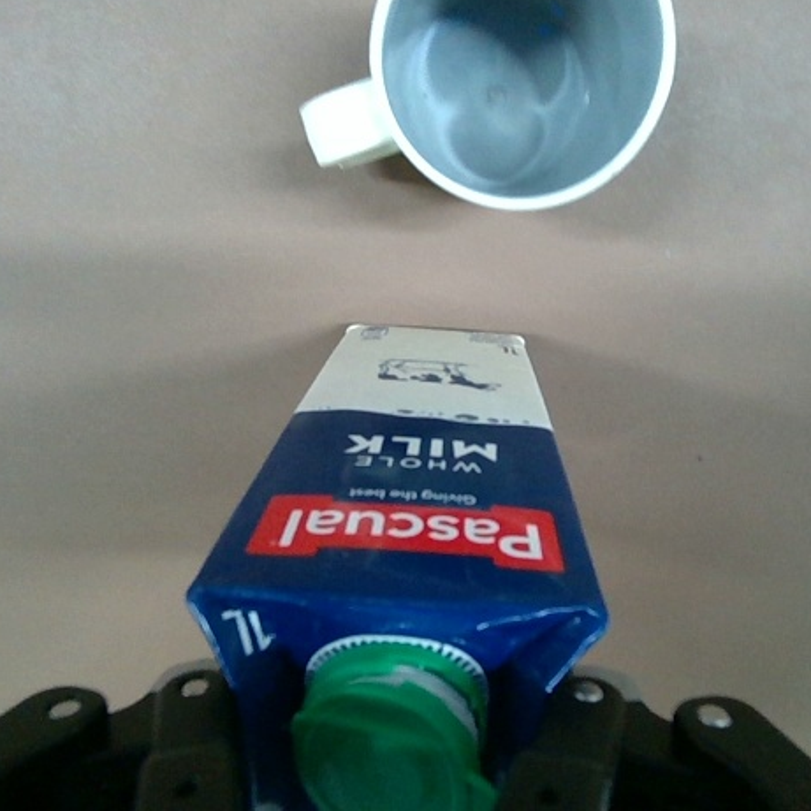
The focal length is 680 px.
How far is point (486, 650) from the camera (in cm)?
11.3
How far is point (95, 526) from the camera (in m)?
0.333
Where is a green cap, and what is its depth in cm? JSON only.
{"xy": [387, 727], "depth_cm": 10.3}
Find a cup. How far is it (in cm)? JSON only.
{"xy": [521, 80], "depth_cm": 27.1}
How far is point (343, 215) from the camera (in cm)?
28.8
